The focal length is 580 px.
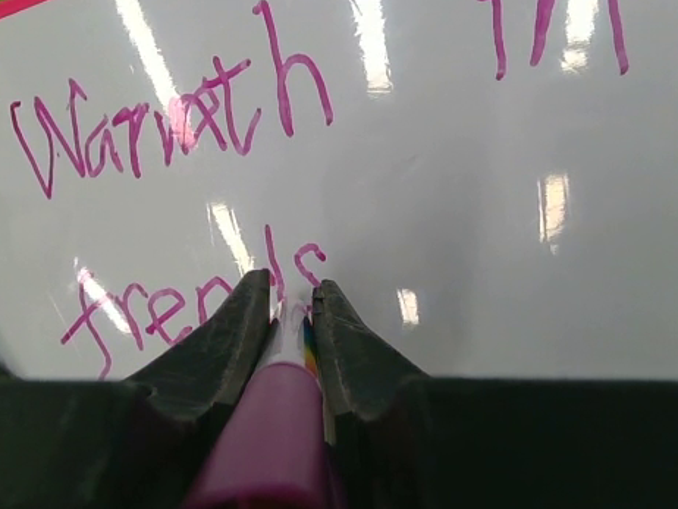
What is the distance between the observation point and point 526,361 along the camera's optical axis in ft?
0.641

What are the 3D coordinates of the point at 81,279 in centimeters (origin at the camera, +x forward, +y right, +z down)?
(23.0, -10.6, 1.0)

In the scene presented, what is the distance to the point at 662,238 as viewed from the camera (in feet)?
0.577

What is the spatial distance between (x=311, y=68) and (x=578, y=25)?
0.265 ft

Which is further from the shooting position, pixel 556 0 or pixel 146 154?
pixel 146 154

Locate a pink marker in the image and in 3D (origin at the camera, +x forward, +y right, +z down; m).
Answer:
[269, 456], at (0.060, -0.007, 0.021)

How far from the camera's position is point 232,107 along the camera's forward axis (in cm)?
19.5

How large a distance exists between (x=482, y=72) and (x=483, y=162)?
0.090ft

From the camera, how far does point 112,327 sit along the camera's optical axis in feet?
0.764

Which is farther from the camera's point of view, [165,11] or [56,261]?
[56,261]

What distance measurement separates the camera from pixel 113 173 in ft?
0.698

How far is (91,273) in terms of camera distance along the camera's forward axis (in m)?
0.228

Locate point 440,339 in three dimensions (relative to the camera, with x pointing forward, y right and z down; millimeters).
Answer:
(201, 34, 29)

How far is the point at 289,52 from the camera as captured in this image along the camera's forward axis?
0.186 metres

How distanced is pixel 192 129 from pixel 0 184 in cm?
9.2

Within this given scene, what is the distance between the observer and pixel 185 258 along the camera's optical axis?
0.216 meters

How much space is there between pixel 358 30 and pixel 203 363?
129mm
